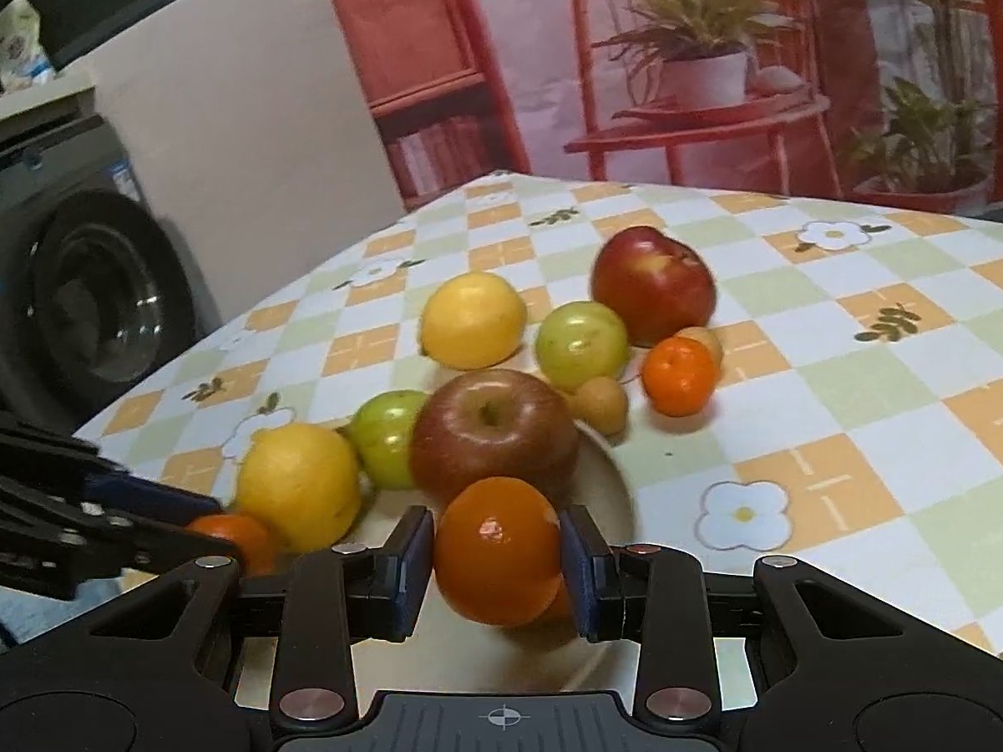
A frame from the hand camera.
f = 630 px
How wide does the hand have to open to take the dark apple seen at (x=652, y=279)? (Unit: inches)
2.4in

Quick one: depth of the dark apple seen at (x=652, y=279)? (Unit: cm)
30.1cm

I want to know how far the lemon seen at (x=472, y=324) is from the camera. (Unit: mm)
339mm

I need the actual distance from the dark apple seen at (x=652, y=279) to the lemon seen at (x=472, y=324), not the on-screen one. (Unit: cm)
10.0cm

